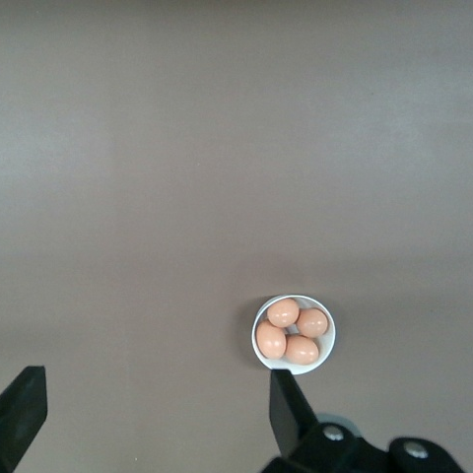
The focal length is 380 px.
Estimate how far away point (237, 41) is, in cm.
53.4
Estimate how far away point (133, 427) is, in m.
0.61
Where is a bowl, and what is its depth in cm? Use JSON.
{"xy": [325, 342], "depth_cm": 54.7}
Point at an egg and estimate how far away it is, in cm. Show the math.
Position in the image: (270, 337)
Endpoints: (270, 322), (270, 358)
Apparent size = 358 - 322 = 36 px
True size ≈ 4.9 cm
Depth = focal length * true size / apparent size = 380 * 4.9 / 36 = 51.7 cm
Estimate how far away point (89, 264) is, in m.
0.58
